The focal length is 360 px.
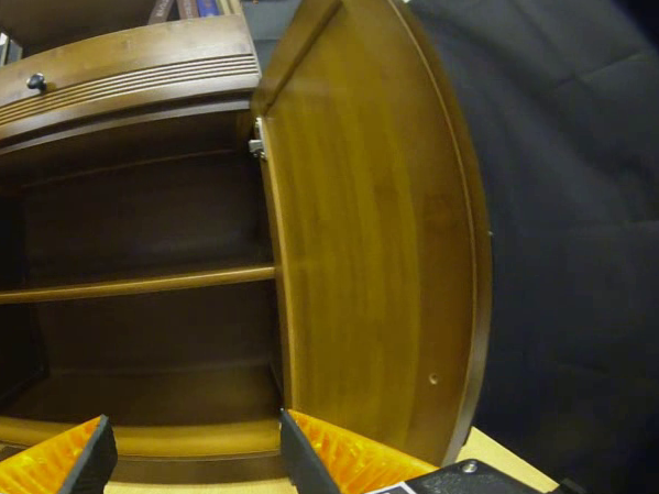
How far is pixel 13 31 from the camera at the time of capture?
50.1 centimetres

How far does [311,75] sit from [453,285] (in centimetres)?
19.5

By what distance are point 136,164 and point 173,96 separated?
0.36 meters

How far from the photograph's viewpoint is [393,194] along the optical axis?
0.598 ft

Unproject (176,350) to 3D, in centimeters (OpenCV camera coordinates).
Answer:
(-34.7, 28.3, 74.2)

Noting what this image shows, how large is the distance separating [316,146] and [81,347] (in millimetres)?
799

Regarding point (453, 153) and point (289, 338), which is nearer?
point (453, 153)

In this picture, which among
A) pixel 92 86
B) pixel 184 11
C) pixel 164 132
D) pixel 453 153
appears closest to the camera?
pixel 453 153

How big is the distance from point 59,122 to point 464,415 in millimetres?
522

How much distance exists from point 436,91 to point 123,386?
80.9 cm

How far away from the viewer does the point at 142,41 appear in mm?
364

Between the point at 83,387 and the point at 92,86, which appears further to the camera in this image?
the point at 83,387

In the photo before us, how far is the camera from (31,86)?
0.30m

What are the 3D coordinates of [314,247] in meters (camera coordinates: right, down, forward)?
(-0.013, 0.000, 0.311)

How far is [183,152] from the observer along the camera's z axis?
63.9 cm

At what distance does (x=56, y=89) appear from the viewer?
326 mm

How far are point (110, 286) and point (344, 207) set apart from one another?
306 mm

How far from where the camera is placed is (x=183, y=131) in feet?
1.54

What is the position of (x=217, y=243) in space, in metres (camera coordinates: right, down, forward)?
(-0.248, -0.009, 0.751)

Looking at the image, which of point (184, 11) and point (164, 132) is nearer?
point (164, 132)

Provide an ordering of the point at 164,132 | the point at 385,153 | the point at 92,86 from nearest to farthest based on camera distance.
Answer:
the point at 385,153
the point at 92,86
the point at 164,132

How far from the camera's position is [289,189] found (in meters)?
0.35

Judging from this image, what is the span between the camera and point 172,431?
465 mm
